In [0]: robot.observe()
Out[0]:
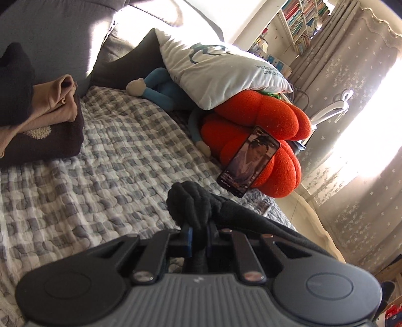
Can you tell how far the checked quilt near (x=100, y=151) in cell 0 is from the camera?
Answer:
About 12.3 in
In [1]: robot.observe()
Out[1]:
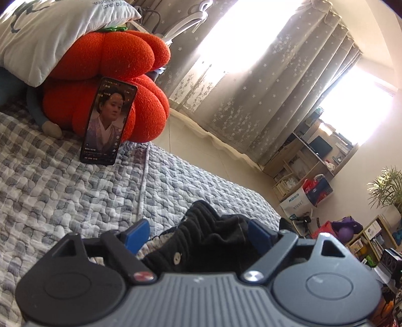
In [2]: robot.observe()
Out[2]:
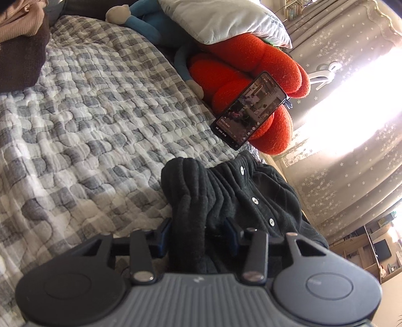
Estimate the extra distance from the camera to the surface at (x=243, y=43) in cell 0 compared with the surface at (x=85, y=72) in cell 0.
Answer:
About 26.8 in
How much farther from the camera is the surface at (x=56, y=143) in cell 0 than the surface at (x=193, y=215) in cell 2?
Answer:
3.3 in
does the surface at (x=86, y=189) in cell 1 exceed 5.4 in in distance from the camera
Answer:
Yes
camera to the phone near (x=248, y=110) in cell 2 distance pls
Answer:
About 13.4 in
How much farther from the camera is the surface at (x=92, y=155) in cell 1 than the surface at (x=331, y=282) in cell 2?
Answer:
10.5 in
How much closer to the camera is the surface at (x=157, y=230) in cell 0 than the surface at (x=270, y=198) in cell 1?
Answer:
68.7 in
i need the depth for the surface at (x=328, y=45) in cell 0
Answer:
About 50.2 in
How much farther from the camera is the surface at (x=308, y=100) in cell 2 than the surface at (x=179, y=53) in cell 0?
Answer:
42.8 in
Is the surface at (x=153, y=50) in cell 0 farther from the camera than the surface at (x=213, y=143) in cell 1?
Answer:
No
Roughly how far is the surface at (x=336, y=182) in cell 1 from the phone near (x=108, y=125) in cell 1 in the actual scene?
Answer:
About 91.3 in
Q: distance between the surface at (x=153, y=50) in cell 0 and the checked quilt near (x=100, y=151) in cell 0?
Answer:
About 15.6 in
